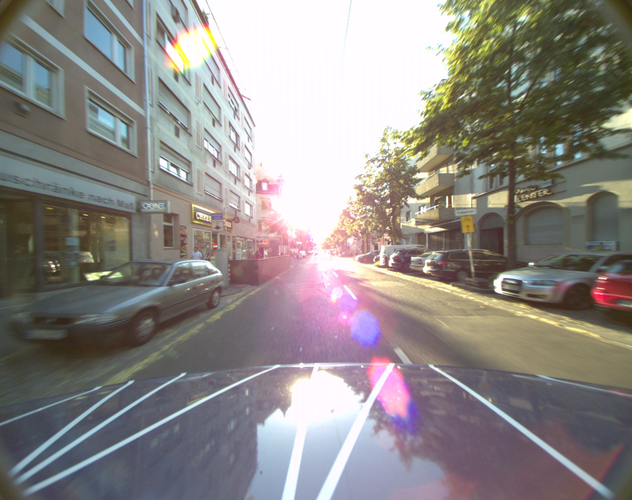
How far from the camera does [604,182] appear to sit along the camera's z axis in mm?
9371

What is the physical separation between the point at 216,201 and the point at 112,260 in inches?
327

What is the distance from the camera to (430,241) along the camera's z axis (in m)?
23.9

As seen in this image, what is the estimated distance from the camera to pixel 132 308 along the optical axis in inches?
143

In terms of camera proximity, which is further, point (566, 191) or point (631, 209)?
point (566, 191)

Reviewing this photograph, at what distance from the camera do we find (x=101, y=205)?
7009 mm

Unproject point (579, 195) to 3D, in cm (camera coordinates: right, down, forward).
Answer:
(1211, -263, 1024)

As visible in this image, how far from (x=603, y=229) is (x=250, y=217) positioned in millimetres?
24267

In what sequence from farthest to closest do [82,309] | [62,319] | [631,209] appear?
[631,209] > [82,309] > [62,319]

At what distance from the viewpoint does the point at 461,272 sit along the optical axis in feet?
33.0

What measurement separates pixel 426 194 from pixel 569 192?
12.2m

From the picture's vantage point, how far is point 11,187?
196 inches

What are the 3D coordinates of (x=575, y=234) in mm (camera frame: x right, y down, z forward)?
(12125, -860, 10415)

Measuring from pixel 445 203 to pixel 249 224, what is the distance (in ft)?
69.1

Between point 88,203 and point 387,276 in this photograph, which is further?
point 387,276

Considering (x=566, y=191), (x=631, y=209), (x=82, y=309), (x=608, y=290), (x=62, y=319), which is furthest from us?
(x=566, y=191)

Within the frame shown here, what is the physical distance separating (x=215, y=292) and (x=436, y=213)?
19740 millimetres

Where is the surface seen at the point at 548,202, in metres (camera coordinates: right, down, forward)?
(12.09, -2.59, 11.60)

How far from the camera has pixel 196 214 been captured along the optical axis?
1270cm

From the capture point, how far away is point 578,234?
10294 millimetres

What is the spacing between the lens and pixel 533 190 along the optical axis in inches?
484

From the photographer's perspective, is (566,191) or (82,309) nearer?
(82,309)

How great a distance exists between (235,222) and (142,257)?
9830 mm
